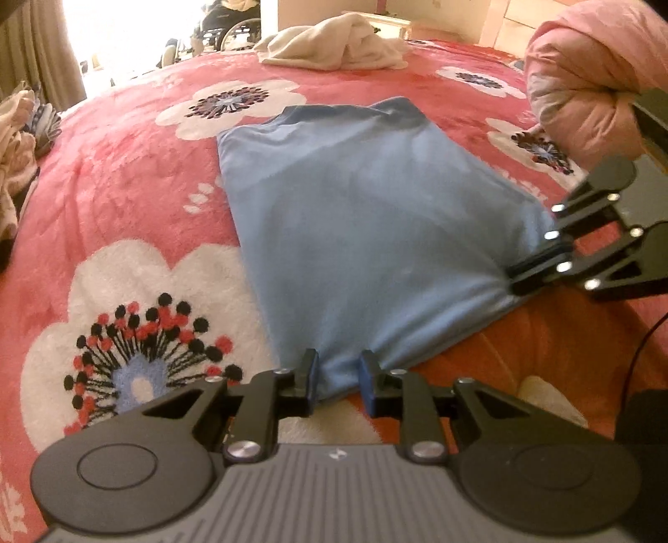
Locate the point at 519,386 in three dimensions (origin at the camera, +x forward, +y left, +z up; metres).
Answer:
(0.161, -0.113, -0.063)

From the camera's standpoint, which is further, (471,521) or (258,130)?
(258,130)

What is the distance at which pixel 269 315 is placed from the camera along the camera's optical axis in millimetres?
170

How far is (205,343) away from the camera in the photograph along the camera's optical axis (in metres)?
0.165

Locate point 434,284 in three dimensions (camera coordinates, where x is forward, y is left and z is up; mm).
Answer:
(183, -59, 0)

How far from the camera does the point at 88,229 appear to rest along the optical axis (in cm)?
21.5

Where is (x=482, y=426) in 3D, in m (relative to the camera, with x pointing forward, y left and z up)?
(0.064, -0.035, -0.034)

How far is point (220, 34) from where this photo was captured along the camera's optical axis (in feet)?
4.589

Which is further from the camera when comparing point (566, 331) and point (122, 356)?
point (566, 331)

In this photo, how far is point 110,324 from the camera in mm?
164

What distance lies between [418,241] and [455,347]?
0.072 metres

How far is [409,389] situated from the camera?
0.090 metres

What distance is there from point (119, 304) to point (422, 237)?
210mm

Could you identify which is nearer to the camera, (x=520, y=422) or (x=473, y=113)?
(x=520, y=422)

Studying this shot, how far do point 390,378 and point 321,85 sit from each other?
1.618 ft

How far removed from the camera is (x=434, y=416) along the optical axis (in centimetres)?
7.2

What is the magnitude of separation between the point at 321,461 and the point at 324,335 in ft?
0.354

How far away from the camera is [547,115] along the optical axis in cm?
34.4

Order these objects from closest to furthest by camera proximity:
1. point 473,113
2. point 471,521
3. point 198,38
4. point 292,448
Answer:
1. point 471,521
2. point 292,448
3. point 473,113
4. point 198,38

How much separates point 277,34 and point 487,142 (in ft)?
1.990

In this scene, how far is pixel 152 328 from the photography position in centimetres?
16.6

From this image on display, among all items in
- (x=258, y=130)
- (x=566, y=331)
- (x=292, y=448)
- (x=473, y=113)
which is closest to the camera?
(x=292, y=448)

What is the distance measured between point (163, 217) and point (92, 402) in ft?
0.511
